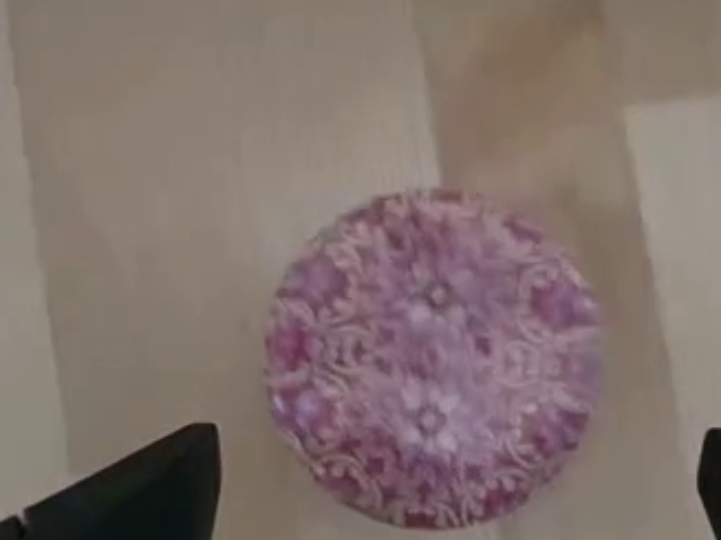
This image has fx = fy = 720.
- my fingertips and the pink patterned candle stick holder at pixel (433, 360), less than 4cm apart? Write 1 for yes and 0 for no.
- 1
